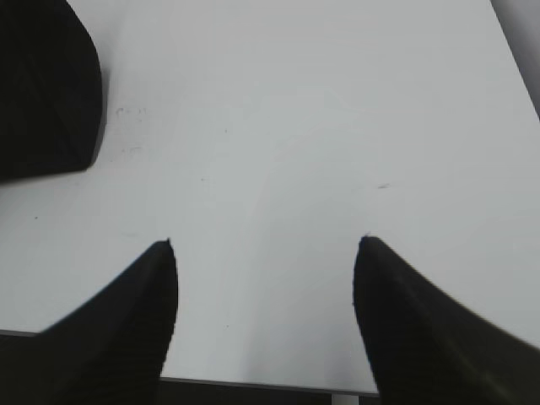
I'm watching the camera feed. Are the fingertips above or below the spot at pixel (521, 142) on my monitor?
below
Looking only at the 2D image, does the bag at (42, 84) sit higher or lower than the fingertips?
higher
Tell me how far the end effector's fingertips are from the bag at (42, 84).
295mm
